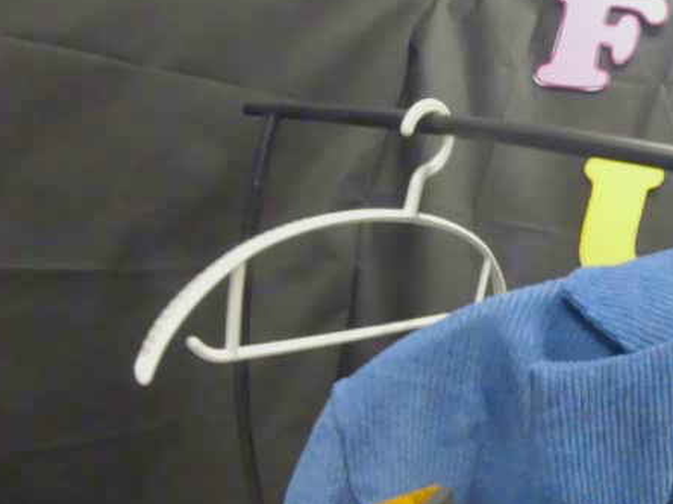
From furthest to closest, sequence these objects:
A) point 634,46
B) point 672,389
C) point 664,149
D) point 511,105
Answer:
point 511,105 > point 634,46 > point 664,149 > point 672,389

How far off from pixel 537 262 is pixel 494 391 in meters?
0.897

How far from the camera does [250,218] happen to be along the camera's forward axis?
0.563m

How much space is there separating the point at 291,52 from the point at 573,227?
0.802 meters

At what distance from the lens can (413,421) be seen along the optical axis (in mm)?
216

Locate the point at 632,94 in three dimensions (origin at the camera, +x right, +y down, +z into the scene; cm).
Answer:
(62.2, -41.2, 86.7)

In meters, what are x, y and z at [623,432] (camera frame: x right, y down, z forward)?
(0.118, 0.094, 0.172)

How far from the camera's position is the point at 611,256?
87.8 cm

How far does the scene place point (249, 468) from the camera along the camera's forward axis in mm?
628

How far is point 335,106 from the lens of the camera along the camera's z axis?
1.427 ft

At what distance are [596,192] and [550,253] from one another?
0.191 metres

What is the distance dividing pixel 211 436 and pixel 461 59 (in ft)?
4.141

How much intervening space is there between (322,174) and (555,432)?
106.7 centimetres

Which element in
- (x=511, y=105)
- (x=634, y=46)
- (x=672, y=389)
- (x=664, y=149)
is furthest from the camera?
(x=511, y=105)

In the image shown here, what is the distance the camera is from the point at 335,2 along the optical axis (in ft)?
3.551

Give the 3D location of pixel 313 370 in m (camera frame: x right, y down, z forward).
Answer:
(-0.080, 0.344, 1.259)

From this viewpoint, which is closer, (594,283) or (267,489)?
(594,283)

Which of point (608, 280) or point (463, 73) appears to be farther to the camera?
point (463, 73)

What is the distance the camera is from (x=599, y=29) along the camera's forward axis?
930 millimetres

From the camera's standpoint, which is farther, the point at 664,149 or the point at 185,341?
the point at 185,341

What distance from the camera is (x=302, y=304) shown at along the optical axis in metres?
1.210

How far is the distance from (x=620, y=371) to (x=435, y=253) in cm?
100.1

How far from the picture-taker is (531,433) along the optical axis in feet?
0.604
